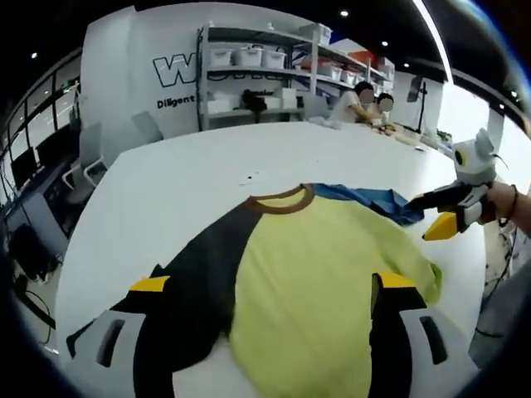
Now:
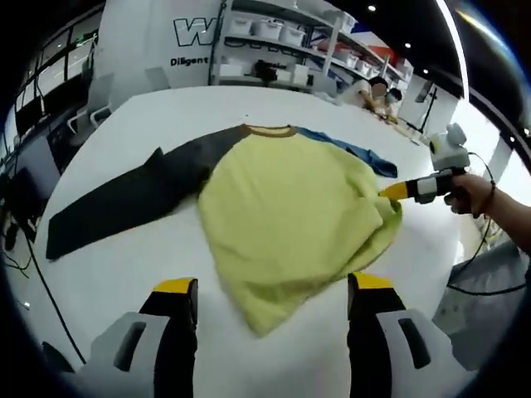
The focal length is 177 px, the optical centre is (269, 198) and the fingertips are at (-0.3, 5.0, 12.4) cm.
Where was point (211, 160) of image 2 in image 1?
[227, 277]
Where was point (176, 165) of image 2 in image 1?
[187, 288]
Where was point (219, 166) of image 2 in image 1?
[238, 282]
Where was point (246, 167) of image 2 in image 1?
[268, 274]
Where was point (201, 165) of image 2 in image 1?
[218, 289]
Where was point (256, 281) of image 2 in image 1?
out of view
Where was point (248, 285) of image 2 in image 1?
out of view
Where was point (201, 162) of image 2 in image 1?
[216, 284]
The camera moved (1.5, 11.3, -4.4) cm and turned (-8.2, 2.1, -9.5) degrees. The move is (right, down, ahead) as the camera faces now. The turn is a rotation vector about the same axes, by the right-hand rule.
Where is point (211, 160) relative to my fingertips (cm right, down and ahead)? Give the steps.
Match in image 1: (227, 277)
Lens distortion: too large to triangulate
Depth ~ 24.4 cm
Right of the camera ~ -8.5 cm
Down from the camera ~ -5.6 cm
From the fingertips = (right, down, depth) - fingertips = (-8.5, -5.6, 24.4) - (-0.3, 5.0, 12.4) = (-8.2, -10.6, 12.0) cm
Between the fingers? no
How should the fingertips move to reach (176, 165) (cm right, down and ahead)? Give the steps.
Match in image 1: (187, 288)
Lens distortion: too large to triangulate
Depth ~ 22.8 cm
Right of the camera ~ -13.6 cm
Down from the camera ~ -4.8 cm
From the fingertips = (right, down, depth) - fingertips = (-13.6, -4.8, 22.8) - (-0.3, 5.0, 12.4) = (-13.3, -9.8, 10.4) cm
Between the fingers? no
